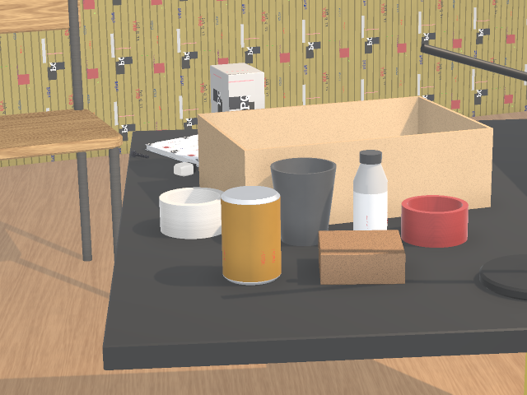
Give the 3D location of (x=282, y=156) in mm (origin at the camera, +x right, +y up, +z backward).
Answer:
(26, 57, -1757)

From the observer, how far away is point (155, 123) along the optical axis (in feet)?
16.609

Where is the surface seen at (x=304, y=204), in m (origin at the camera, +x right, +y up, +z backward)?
(0.055, -0.009, -1.688)

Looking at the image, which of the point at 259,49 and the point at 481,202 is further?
the point at 259,49

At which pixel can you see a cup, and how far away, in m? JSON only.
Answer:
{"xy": [304, 197], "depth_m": 1.684}

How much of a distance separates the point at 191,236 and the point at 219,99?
356 millimetres

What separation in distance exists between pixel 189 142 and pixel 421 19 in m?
3.292

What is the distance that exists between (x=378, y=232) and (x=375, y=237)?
0.022 meters

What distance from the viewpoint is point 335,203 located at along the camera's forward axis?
1801 mm

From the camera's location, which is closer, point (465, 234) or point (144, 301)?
point (144, 301)

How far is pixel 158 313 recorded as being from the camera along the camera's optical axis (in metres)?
1.476

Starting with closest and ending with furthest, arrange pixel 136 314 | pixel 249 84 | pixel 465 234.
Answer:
pixel 136 314 → pixel 465 234 → pixel 249 84

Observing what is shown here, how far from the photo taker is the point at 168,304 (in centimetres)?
150.5

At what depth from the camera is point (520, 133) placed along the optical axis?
2.336 meters

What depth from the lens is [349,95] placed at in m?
5.353

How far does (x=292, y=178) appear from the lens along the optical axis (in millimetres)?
1677

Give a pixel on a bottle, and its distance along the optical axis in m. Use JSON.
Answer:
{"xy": [370, 192], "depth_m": 1.675}

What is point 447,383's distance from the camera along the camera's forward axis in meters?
2.879

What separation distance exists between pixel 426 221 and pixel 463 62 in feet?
0.998
